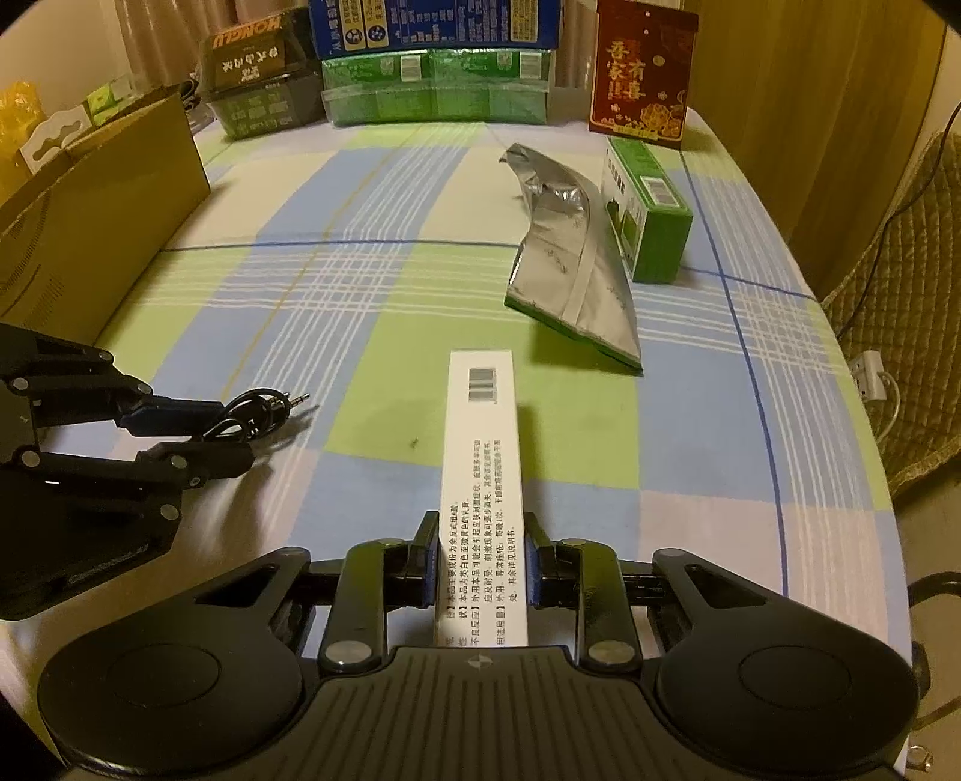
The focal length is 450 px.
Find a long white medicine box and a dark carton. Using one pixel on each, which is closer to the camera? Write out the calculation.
Long white medicine box: at (482, 468), depth ≈ 13.6 cm
Dark carton: at (257, 77), depth ≈ 39.0 cm
Depths: 13.6 < 39.0
Closer to the camera: long white medicine box
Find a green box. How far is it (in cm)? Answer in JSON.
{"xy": [645, 208], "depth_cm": 22.9}
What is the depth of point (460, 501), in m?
0.129
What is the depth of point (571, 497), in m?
0.191
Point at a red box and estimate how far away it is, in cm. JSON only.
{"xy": [642, 71], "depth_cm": 33.0}
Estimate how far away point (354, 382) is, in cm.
23.1
